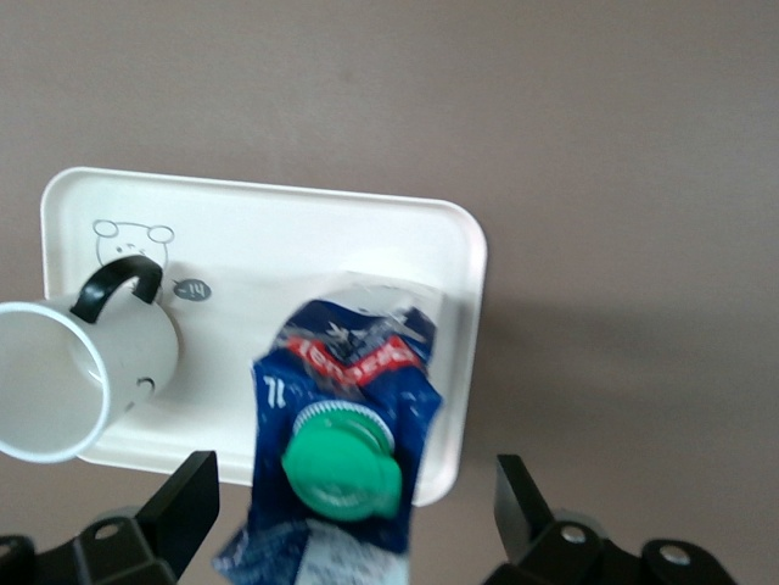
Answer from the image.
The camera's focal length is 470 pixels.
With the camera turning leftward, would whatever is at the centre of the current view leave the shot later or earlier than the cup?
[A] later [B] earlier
[B] earlier
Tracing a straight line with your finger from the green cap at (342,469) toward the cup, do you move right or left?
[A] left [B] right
[A] left
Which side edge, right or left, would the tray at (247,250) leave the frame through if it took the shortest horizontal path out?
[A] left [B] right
[A] left
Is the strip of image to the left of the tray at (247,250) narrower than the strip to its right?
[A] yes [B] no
[A] yes
